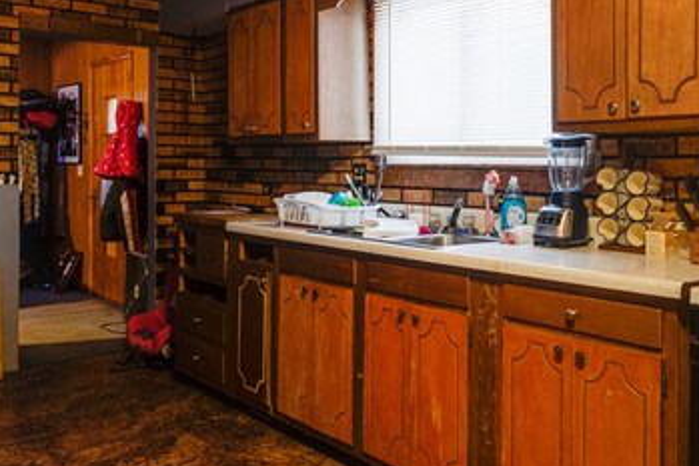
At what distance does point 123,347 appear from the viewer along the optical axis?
535 cm

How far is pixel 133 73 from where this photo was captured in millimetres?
6241

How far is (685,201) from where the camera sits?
102 inches

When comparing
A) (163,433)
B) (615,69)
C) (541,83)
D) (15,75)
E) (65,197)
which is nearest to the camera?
(615,69)

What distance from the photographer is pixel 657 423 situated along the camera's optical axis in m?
2.02

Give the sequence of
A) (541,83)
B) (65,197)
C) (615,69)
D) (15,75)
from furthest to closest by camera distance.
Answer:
(65,197)
(15,75)
(541,83)
(615,69)

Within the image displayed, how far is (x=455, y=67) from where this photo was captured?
3523mm

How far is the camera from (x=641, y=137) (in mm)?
2735

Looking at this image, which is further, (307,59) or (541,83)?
(307,59)

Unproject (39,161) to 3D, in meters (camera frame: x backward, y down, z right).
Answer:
(-8.01, -0.72, -3.02)

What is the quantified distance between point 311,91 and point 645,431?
250 centimetres

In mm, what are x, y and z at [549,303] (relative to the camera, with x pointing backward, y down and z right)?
(-2288, 205, 588)

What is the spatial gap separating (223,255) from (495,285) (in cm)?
183

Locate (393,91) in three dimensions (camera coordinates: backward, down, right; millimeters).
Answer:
(-3913, -710, 223)

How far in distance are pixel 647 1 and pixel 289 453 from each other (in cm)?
228

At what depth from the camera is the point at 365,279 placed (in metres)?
3.03

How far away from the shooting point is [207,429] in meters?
3.74

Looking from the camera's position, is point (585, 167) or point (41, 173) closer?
point (585, 167)

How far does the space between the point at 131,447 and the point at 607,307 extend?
7.46 ft

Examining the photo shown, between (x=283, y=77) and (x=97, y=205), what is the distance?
3446 mm

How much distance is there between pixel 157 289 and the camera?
554cm

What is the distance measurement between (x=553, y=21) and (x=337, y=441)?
1826 mm

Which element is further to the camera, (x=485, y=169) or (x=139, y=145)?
(x=139, y=145)
